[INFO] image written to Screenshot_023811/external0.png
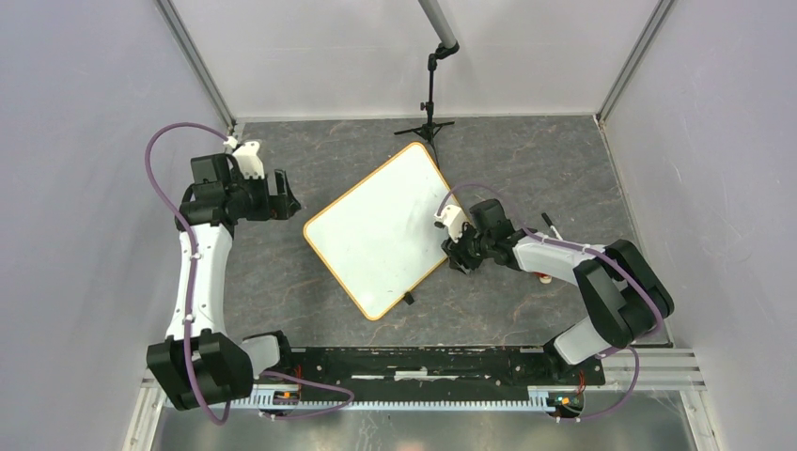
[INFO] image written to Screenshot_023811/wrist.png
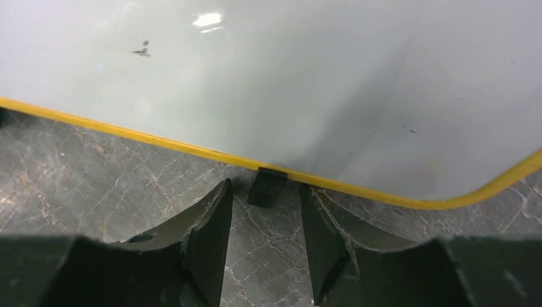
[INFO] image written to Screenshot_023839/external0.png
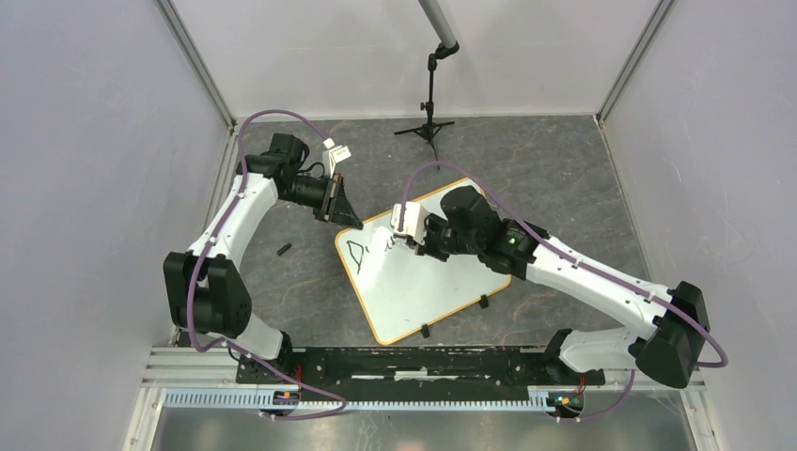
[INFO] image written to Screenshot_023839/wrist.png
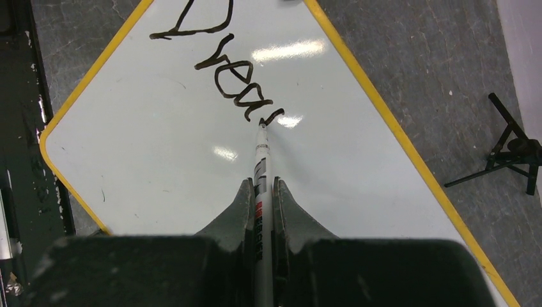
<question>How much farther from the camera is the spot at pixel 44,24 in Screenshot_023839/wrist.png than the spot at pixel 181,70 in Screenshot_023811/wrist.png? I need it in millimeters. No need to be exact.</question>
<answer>157 mm</answer>
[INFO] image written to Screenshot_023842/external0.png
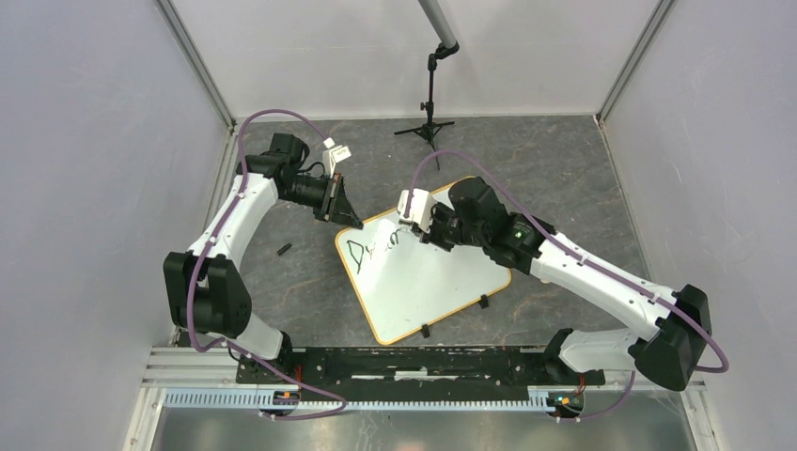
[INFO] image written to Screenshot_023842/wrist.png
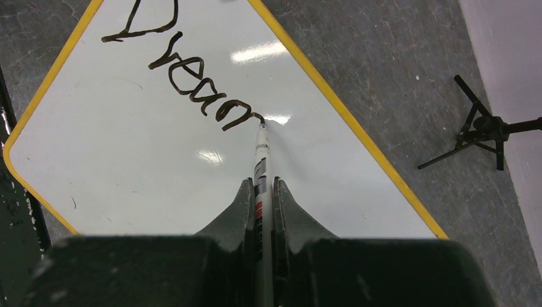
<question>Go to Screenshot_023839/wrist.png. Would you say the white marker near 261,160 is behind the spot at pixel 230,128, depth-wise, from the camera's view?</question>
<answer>no</answer>
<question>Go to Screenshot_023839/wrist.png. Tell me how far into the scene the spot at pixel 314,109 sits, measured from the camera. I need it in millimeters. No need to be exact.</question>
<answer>176 mm</answer>
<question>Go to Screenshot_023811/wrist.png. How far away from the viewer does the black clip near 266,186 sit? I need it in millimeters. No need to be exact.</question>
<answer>147 mm</answer>
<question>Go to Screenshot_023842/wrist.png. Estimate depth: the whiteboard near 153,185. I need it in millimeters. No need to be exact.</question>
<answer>230 mm</answer>
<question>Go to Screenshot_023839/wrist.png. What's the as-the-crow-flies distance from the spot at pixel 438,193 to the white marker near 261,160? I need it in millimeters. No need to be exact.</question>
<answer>110 mm</answer>
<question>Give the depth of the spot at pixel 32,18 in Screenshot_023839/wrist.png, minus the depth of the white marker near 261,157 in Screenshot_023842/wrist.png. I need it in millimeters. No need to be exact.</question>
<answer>139 mm</answer>
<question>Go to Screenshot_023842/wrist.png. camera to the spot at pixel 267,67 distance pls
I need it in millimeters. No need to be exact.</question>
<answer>177 mm</answer>
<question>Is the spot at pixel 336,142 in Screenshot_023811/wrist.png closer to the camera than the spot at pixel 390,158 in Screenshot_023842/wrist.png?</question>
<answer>yes</answer>
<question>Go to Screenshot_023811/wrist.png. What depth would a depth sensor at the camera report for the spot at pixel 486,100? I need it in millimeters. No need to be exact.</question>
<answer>135 mm</answer>
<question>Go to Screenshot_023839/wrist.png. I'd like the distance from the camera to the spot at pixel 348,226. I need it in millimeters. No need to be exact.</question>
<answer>192 mm</answer>
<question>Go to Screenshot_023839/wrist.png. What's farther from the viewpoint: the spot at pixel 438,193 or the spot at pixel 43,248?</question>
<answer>the spot at pixel 43,248</answer>
